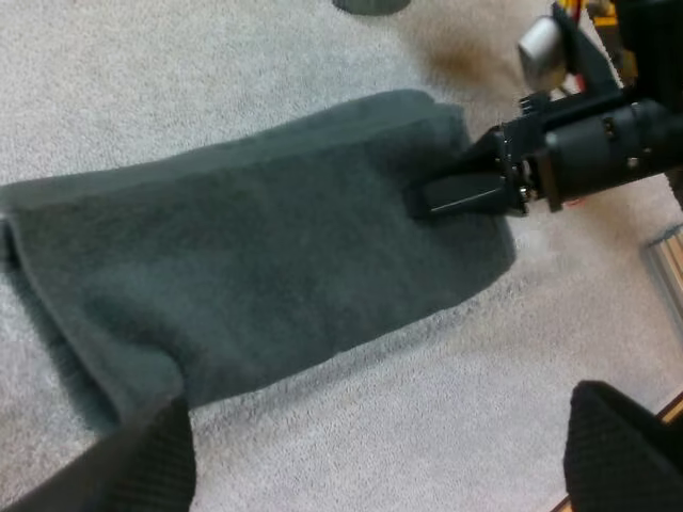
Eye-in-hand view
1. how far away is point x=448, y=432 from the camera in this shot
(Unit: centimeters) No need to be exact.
Roughly 42 cm from the viewpoint.
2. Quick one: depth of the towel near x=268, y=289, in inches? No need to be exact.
The towel near x=268, y=289 sits about 15 in away.
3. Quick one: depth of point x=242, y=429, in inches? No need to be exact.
Roughly 14 in from the viewpoint.
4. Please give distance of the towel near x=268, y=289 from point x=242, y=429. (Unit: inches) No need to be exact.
Roughly 3 in.
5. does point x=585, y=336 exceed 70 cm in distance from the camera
No
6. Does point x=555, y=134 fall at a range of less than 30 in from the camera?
Yes
